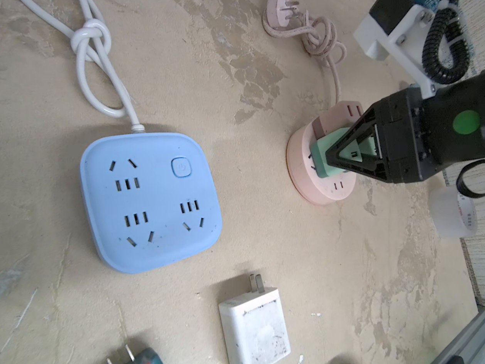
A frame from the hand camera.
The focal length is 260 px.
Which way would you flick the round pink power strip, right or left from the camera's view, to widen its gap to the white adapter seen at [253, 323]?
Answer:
Right
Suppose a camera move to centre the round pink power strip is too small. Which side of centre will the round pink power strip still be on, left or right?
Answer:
Right
